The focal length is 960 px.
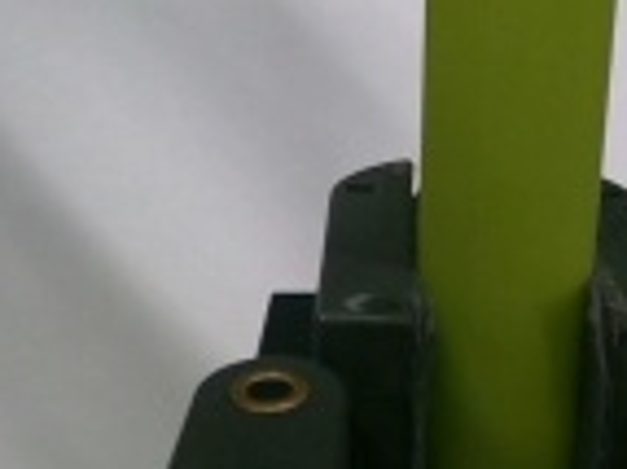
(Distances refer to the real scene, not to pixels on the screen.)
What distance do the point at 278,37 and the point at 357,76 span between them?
2.4 centimetres

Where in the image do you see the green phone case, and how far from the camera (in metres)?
(519, 124), 0.074 metres

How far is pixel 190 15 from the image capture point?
0.251 m

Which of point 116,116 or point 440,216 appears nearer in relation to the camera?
point 440,216

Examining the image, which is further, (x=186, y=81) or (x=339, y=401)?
(x=186, y=81)

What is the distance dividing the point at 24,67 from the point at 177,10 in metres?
0.045

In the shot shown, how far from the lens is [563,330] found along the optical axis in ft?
0.258

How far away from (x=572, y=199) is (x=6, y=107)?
0.562ft

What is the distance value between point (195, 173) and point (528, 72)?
0.154 m

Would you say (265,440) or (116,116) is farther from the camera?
(116,116)

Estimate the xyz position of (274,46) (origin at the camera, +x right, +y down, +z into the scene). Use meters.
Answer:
(-0.010, -0.050, 0.252)

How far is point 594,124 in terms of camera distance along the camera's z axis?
2.90 inches

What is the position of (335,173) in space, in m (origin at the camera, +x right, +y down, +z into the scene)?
(0.006, -0.015, 0.230)

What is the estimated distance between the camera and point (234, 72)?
24.3 cm

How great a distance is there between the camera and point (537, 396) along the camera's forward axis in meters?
0.080

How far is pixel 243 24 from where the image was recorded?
9.99 inches

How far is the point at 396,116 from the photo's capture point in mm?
247

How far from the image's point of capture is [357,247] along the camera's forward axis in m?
0.084
